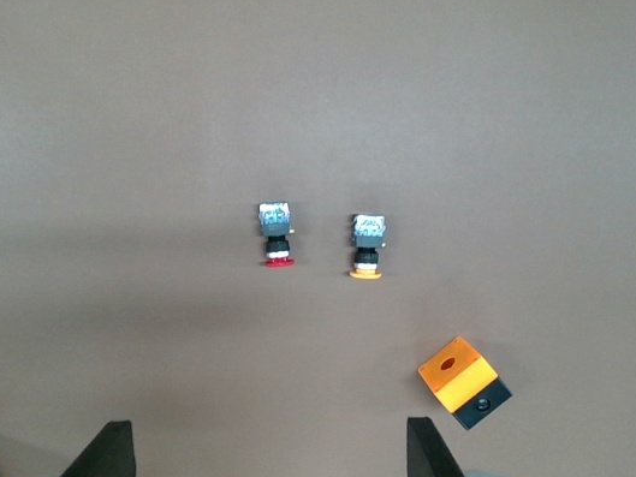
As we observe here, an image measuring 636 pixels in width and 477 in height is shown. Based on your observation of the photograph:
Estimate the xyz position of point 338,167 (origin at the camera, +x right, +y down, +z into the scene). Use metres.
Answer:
(0.024, -0.086, 0.570)

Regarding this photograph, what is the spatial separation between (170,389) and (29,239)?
0.257m

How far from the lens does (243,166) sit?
1.846 feet

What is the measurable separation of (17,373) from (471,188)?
624 mm

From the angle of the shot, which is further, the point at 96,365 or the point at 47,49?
the point at 96,365

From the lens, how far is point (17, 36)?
1.726ft

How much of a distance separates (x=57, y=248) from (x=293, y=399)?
356mm

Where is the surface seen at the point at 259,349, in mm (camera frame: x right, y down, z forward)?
(-76, 143, 593)

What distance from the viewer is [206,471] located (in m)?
0.611

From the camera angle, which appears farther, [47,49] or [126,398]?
[126,398]

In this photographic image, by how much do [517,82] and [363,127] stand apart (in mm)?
192

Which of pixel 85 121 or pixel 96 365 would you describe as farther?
pixel 96 365

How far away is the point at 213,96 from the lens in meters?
0.550

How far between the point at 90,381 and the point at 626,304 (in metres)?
0.708

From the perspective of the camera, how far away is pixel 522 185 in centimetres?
58.7

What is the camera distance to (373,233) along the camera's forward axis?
0.554 metres

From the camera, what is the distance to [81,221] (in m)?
0.558

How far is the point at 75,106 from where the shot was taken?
54.0 centimetres

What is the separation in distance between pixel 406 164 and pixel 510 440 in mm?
404

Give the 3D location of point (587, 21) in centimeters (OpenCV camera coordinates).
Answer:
(31.7, -25.6, 56.6)

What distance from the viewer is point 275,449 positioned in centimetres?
61.3
